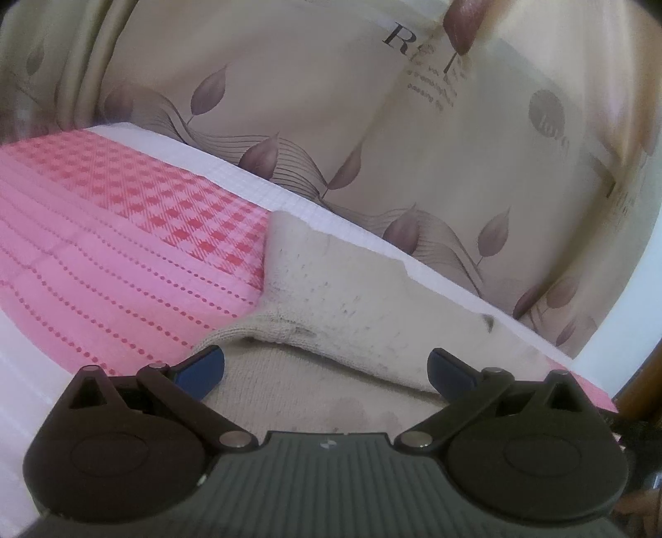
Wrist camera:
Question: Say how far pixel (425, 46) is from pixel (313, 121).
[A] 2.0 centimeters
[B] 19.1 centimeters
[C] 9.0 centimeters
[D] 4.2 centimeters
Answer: [B] 19.1 centimeters

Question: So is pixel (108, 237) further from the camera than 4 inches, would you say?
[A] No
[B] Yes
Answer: [B] Yes

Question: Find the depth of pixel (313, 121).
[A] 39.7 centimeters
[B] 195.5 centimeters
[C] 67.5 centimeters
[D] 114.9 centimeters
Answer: [A] 39.7 centimeters

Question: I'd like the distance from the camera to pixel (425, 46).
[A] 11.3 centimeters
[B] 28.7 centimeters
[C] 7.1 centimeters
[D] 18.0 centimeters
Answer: [B] 28.7 centimeters

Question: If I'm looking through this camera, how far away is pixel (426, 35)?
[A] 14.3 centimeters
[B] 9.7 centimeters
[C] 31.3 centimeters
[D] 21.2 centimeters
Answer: [C] 31.3 centimeters

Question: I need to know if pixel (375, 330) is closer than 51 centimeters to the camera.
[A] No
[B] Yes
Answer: [B] Yes

